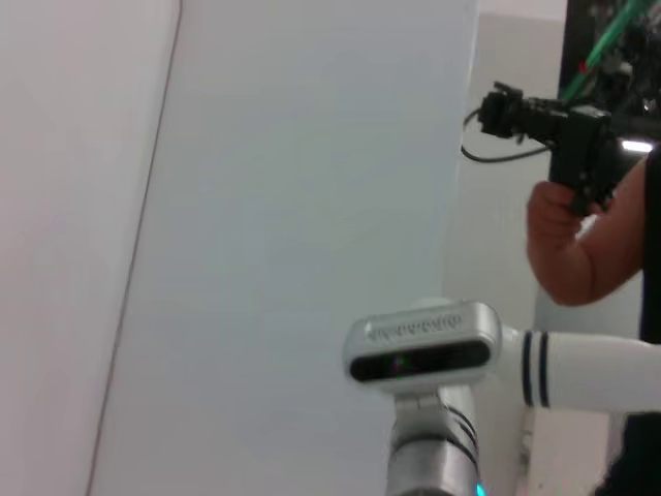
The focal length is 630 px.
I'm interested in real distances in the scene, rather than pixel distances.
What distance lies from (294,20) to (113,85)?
26.8 cm

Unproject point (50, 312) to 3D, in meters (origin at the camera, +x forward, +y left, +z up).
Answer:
(0.602, 0.259, -0.058)

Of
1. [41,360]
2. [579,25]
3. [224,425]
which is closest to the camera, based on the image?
[41,360]

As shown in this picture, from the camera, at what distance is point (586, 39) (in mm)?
4451

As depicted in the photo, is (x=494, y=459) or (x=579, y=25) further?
(x=579, y=25)

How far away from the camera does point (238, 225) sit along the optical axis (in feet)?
2.535

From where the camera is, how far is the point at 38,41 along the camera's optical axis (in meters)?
0.541

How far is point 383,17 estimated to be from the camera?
82.1 centimetres

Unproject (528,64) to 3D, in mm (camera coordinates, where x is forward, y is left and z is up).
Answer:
(1940, -625, 571)

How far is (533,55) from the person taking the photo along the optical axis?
6.362ft

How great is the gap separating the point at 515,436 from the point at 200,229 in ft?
4.402

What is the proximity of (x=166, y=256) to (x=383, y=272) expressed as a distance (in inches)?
10.41

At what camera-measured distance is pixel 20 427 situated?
0.574 meters

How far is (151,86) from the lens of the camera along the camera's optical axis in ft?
2.514

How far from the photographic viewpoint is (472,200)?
6.254 feet

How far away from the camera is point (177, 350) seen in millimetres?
747

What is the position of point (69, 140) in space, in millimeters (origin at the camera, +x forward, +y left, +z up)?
(604, 242, 106)

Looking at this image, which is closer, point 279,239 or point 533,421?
point 279,239

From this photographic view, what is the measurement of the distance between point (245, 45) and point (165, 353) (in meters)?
0.402

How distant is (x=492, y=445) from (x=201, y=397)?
123.1 centimetres

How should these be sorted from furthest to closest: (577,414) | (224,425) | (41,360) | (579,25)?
(579,25), (577,414), (224,425), (41,360)

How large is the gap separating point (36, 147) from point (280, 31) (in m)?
0.382
